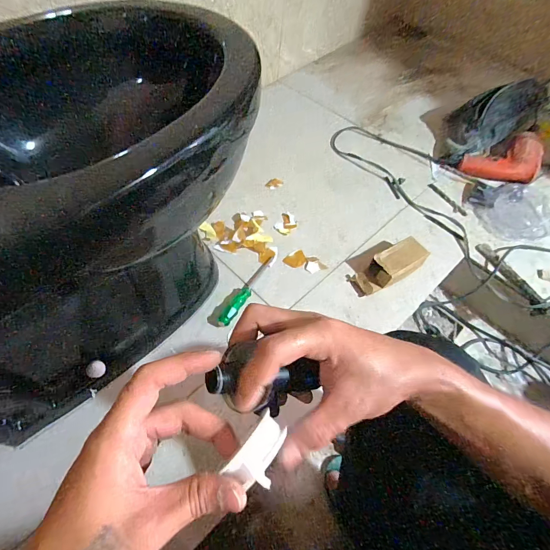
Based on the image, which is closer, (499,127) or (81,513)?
(81,513)

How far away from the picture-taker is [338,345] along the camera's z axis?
0.216 m

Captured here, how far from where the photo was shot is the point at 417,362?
0.239 meters

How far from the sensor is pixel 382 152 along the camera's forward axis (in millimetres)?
931

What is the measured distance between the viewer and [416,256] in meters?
0.680

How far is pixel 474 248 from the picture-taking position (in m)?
0.759

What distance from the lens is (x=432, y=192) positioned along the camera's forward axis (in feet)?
2.801

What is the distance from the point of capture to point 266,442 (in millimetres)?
191

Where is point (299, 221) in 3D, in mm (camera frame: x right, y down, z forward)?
(50, -121, 770)

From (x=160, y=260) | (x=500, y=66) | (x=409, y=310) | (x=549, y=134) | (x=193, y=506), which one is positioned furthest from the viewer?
(x=500, y=66)

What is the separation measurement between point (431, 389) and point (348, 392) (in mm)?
65

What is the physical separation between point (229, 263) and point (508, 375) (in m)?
0.628

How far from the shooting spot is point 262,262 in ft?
2.308

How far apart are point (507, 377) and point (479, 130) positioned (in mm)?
602

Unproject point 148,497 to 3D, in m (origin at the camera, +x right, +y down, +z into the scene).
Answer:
(-0.067, 0.116, 0.162)

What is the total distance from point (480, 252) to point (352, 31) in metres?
0.979

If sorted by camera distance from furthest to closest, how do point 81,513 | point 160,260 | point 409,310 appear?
point 409,310 → point 160,260 → point 81,513

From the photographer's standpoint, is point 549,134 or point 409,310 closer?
point 409,310

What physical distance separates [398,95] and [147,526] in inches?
47.80

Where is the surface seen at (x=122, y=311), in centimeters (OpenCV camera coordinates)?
(-25.9, 6.2, 53.1)

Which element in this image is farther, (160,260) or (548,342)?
(548,342)

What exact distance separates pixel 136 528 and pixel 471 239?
84.2 centimetres

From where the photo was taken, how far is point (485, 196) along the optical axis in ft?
2.722
